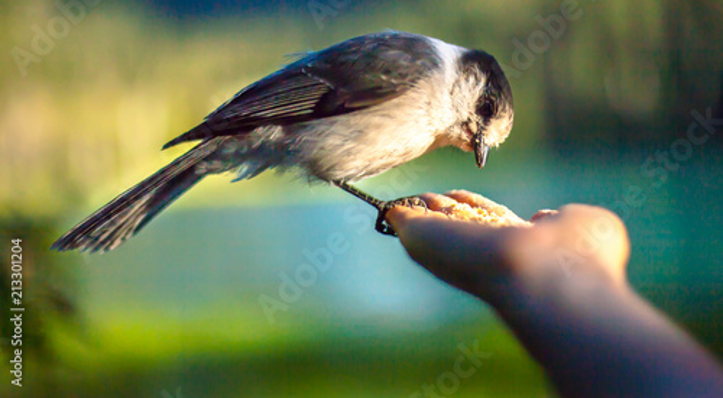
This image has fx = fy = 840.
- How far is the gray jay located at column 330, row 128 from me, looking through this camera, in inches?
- 16.4 in or so.
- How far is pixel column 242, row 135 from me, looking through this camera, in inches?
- 16.6 in or so.
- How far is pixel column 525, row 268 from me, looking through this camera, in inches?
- 11.5 in or so.
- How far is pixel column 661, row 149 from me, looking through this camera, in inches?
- 23.0 in or so.
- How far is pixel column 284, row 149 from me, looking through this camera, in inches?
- 16.7 in or so.
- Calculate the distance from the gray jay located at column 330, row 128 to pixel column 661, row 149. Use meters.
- roughly 0.280 m
